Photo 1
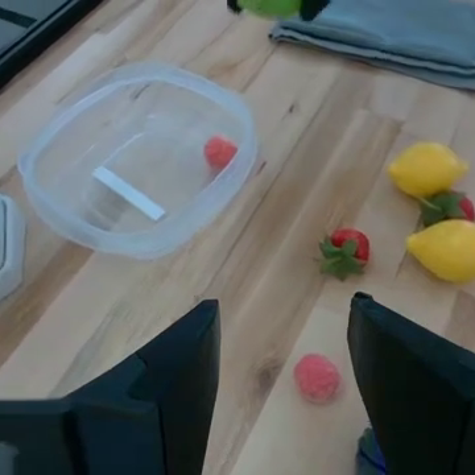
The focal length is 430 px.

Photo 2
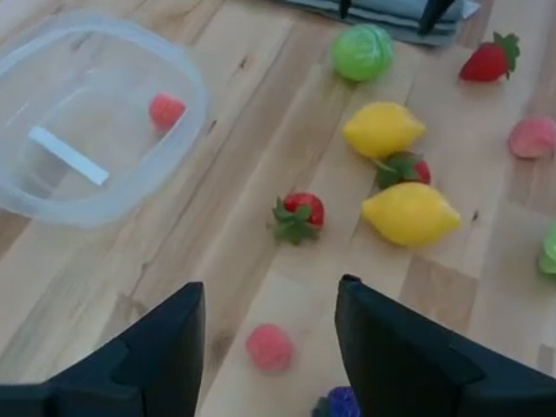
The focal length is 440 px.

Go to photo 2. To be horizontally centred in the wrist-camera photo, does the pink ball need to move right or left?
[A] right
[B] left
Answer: [B] left
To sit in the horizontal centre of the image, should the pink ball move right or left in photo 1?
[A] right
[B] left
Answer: [B] left
